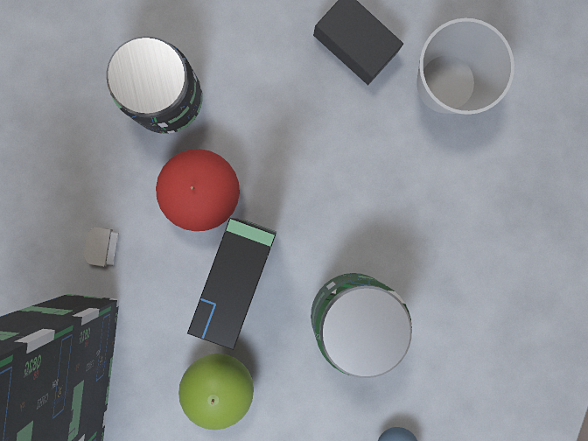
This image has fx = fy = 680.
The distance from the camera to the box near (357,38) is 65.2 centimeters.
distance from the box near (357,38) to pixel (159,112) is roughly 20.6 centimeters
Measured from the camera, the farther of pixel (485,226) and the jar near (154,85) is pixel (485,226).
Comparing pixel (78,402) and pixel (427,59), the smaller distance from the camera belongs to pixel (78,402).
